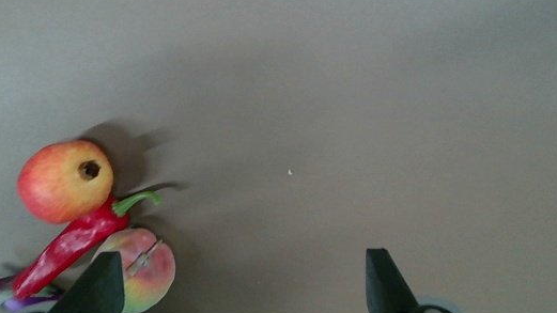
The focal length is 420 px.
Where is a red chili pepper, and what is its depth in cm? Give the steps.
Location: (92, 228)
Opposite edges: (13, 287), (143, 191)
Apparent size = sqrt((143 - 13)^2 + (287 - 191)^2) = 162 px
Real size: about 16.8 cm
Distance from the camera = focal length * real size / apparent size = 420 * 16.8 / 162 = 43.6 cm
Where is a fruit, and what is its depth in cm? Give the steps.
Location: (66, 180)
Opposite edges: (49, 146), (80, 216)
Apparent size = sqrt((80 - 49)^2 + (216 - 146)^2) = 77 px
Real size: about 6.7 cm
Distance from the camera = focal length * real size / apparent size = 420 * 6.7 / 77 = 36.5 cm
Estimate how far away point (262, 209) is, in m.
0.428
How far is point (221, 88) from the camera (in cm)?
39.6
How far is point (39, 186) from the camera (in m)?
0.345
